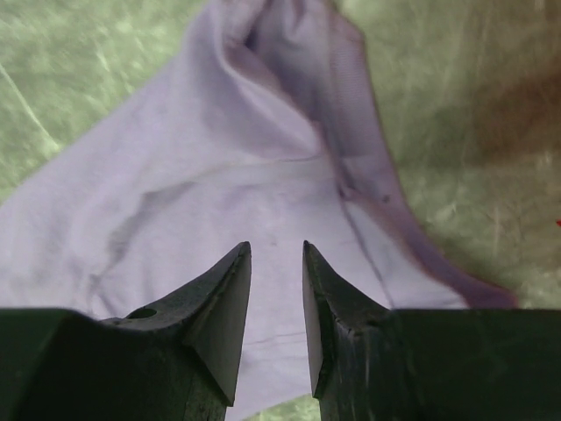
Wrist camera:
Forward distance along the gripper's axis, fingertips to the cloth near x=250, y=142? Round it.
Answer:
6 cm
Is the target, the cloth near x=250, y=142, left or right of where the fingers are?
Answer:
left
